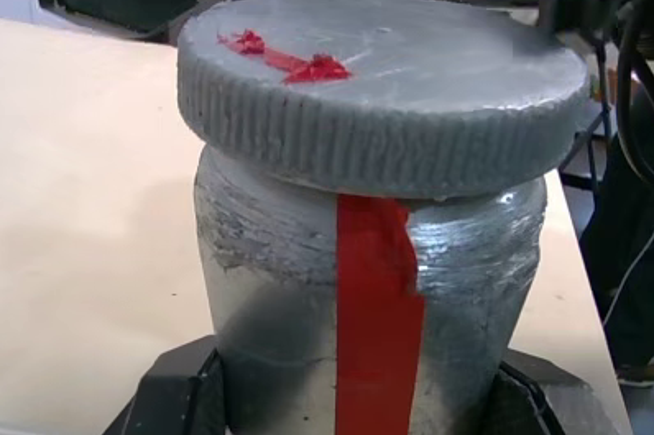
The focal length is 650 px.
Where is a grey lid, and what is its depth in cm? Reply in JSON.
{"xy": [457, 104], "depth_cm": 6.1}
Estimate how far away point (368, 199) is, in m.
0.064
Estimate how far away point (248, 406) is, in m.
0.084
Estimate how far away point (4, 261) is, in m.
0.311
